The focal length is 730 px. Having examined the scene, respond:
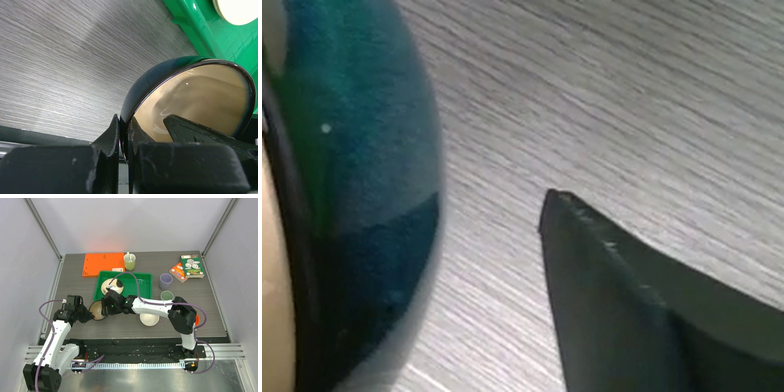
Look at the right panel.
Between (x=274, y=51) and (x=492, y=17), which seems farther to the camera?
(x=492, y=17)

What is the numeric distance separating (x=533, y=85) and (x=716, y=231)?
63 millimetres

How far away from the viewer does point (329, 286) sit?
0.087 m

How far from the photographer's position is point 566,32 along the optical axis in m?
0.202

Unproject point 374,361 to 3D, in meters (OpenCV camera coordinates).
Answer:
(-0.020, 0.023, 0.101)

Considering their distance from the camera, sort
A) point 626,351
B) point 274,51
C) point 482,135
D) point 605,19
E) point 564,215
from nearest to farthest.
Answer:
point 274,51 < point 626,351 < point 564,215 < point 605,19 < point 482,135

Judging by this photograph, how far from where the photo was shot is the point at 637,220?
21.6cm

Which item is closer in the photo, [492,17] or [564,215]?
[564,215]

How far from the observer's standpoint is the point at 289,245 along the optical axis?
8.3cm

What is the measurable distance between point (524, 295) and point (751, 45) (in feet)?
0.329

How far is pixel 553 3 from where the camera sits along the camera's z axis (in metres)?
0.200

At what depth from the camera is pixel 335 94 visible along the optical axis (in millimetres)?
87

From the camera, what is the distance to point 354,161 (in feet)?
0.292

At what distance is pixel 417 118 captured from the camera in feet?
0.340

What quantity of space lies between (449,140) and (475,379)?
8.4cm

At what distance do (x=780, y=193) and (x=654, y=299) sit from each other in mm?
119

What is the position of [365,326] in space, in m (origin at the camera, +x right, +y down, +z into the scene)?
(-0.021, 0.017, 0.096)

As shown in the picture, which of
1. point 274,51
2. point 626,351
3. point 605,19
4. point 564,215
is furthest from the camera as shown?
point 605,19

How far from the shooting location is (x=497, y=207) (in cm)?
22.8

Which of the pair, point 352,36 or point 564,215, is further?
point 564,215

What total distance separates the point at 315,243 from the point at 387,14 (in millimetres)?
38

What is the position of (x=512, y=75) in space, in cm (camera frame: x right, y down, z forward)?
(-0.3, -3.5, 21.1)

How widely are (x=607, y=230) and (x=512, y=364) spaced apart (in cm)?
13.4
